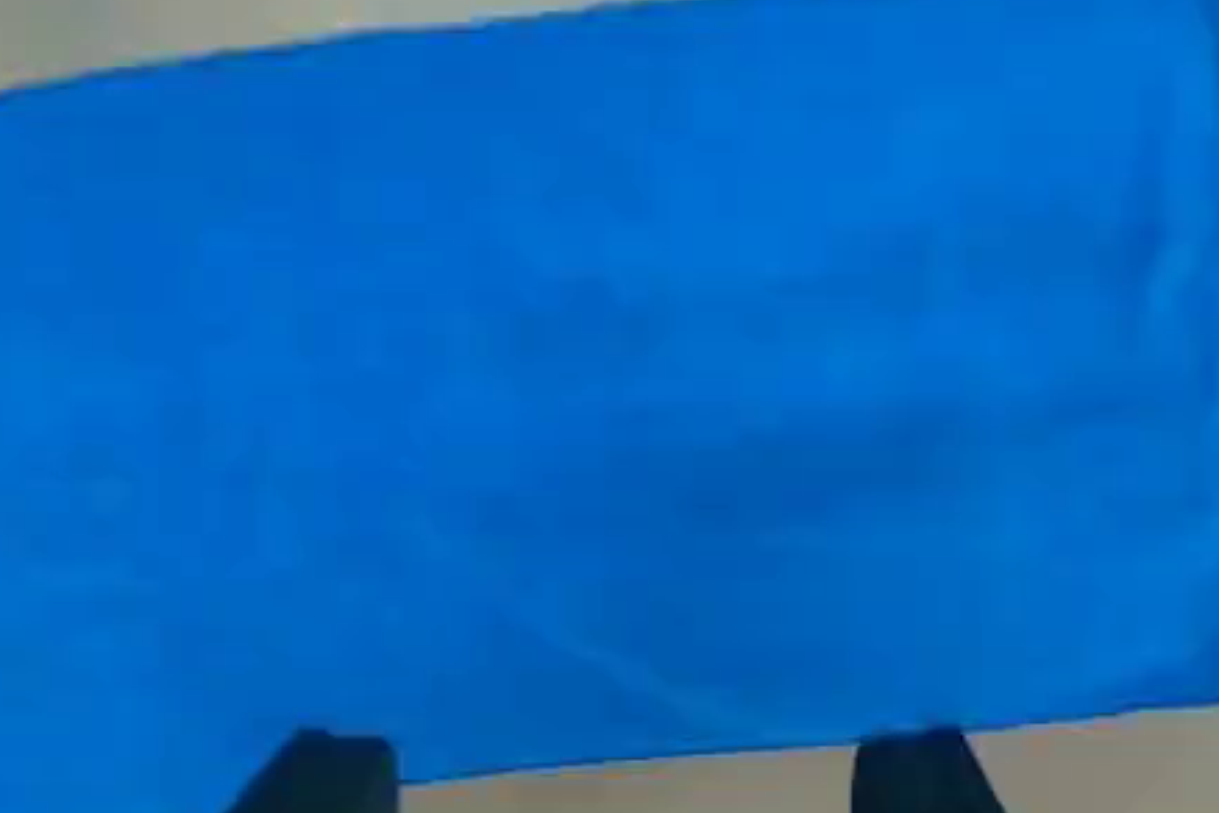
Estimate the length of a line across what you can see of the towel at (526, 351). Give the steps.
Actual size ~ 33.7 cm
Endpoints: (485, 25), (579, 762)
Size in the image = sqrt((579 - 485)**2 + (762 - 25)**2) = 743 px
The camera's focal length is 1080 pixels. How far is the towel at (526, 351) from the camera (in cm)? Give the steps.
Depth = focal length * actual size / size in the image = 1080 * 33.7 / 743 = 49.0 cm
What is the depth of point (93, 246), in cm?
44.1
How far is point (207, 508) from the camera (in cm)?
47.6
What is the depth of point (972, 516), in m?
0.49
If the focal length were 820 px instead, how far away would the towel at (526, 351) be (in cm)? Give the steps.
Depth = focal length * actual size / size in the image = 820 * 33.7 / 743 = 37.2 cm
